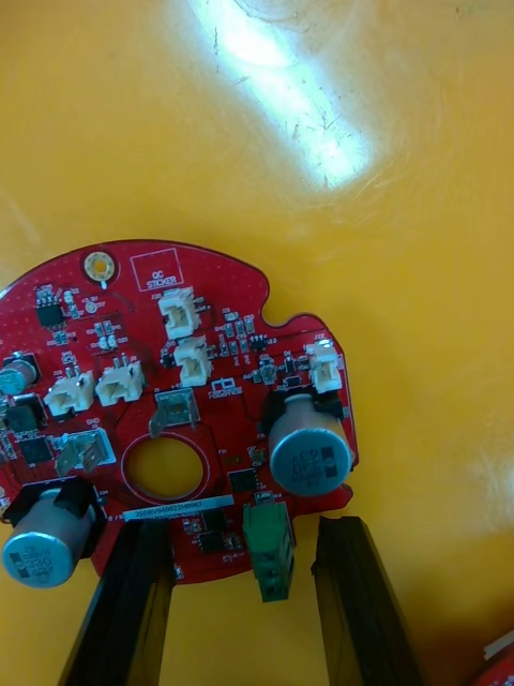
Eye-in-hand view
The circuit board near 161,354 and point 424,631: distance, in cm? 10.4 cm
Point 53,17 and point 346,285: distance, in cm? 8.7 cm
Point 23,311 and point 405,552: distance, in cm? 11.0 cm
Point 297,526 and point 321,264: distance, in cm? 6.7 cm
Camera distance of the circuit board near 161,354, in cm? 9.0 cm
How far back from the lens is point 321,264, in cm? 9.7 cm
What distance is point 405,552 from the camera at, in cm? 10.9 cm
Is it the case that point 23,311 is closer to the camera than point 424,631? yes
